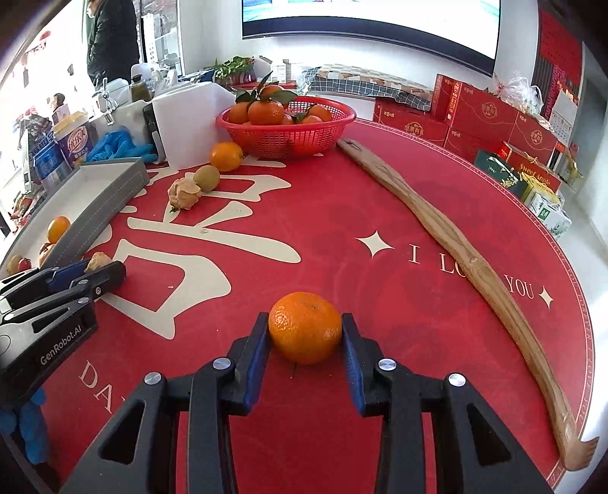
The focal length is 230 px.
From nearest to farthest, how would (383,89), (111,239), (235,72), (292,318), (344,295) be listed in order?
(292,318) → (344,295) → (111,239) → (383,89) → (235,72)

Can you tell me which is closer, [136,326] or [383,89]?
[136,326]

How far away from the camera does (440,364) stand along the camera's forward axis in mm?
112

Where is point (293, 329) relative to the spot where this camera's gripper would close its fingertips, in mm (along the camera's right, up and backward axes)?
(-7, 6, 30)

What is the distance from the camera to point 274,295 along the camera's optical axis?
0.142 metres

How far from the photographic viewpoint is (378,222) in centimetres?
18.6

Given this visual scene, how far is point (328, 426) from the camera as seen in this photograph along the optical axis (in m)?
0.093

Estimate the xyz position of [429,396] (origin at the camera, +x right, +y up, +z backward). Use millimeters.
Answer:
(43, -48, -64)

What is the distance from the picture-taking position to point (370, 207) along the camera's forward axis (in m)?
0.199

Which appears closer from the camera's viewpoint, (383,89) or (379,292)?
(379,292)

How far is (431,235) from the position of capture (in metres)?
0.179

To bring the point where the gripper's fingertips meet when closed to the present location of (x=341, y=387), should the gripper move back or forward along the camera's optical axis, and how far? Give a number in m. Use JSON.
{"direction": "back", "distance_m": 0.022}

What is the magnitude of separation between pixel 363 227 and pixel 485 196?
0.206 metres

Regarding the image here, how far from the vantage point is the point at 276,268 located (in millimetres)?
155

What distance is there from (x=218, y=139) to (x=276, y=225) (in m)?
0.158

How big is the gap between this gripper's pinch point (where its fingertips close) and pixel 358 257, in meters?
0.062

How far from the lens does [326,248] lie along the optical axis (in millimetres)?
167

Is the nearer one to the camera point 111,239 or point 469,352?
point 469,352

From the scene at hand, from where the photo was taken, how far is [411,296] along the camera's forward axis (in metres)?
0.142

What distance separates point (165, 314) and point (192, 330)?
0.081 ft

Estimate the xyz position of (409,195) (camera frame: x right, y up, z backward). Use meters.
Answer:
(0.097, 0.061, -0.201)

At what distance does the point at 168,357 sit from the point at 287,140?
0.704 ft

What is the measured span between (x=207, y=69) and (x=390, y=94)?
1.413 metres

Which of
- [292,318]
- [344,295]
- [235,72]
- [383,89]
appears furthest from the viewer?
[235,72]

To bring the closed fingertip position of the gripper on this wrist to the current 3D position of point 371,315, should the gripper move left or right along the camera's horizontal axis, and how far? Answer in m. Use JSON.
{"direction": "right", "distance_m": 0.038}

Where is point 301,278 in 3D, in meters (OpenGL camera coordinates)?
(-0.003, -0.012, -0.150)

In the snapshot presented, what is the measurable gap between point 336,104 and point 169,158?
233mm
